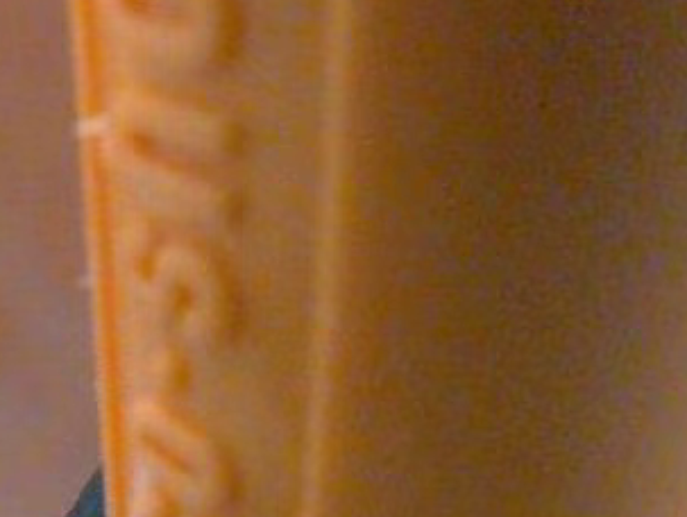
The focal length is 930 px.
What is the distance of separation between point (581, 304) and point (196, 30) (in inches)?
0.96

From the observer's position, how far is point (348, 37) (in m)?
0.044

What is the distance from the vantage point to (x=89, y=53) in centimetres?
5.3

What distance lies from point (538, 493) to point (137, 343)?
2.6 cm

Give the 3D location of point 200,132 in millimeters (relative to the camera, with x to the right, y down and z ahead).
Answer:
(-8, -7, 50)

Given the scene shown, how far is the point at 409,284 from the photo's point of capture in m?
0.049

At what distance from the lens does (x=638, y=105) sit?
0.045 meters

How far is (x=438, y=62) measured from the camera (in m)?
0.044

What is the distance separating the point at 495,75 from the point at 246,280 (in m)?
0.018

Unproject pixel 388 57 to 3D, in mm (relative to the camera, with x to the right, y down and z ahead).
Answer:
(2, -9, 44)

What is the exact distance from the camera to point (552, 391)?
5.1 centimetres

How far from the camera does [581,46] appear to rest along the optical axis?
0.144 feet

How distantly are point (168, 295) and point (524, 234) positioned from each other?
2.1cm

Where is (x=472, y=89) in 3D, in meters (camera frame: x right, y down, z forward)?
(0.006, -0.008, 0.044)

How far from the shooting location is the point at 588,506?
0.180ft

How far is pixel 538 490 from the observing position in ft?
0.176
